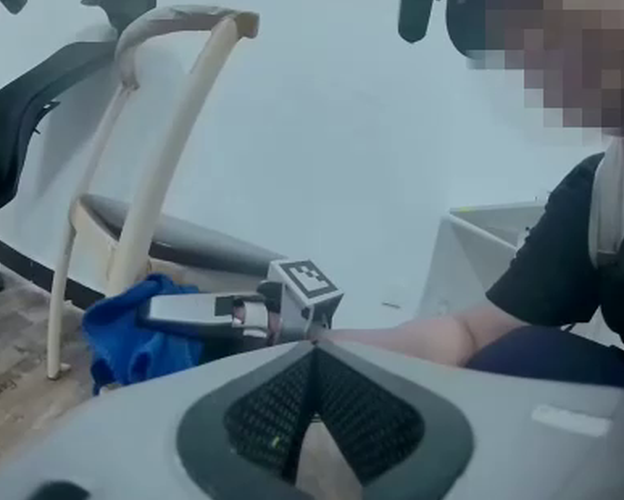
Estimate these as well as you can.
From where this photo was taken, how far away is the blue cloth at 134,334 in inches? ~6.3 inches
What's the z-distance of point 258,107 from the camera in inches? ~29.3 inches
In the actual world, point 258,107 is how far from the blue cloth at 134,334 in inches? ~31.8 inches
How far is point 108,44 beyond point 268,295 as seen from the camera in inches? ~10.1 inches
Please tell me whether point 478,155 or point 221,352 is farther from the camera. point 478,155
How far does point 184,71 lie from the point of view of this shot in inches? ~26.6 inches
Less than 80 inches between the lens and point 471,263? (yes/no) yes
